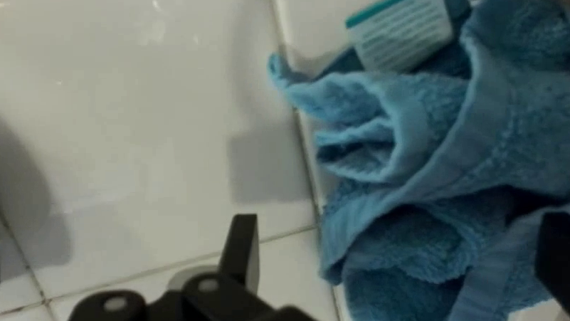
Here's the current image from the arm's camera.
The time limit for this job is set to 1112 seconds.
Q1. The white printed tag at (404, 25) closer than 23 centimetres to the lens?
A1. Yes.

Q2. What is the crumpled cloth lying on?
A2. The cloth is lying on a tiled surface.

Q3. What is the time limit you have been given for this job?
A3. The time limit is 1112 seconds.

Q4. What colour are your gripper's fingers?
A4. Black

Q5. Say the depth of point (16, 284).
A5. 20.1 centimetres.

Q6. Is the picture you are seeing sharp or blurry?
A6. The picture is somewhat blurry, with soft detail.

